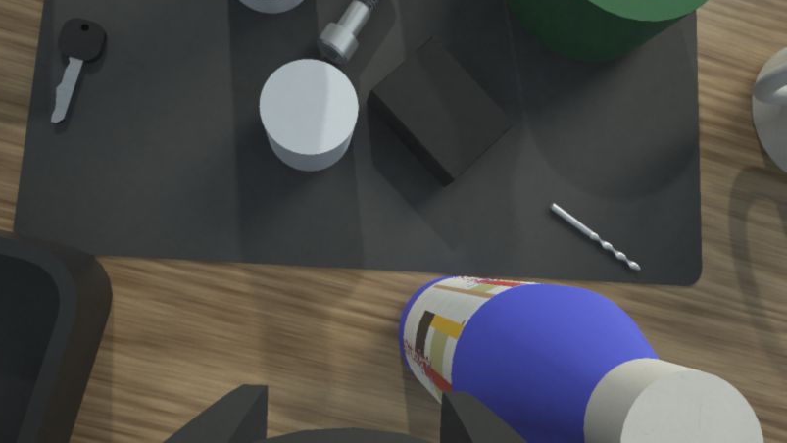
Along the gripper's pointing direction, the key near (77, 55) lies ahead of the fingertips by 12.8 cm.
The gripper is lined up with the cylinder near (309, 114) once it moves 2.1 cm left and 8.9 cm up.
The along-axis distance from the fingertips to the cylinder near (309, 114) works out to 9.7 cm.
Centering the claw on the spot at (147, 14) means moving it 10.8 cm left and 14.4 cm up.
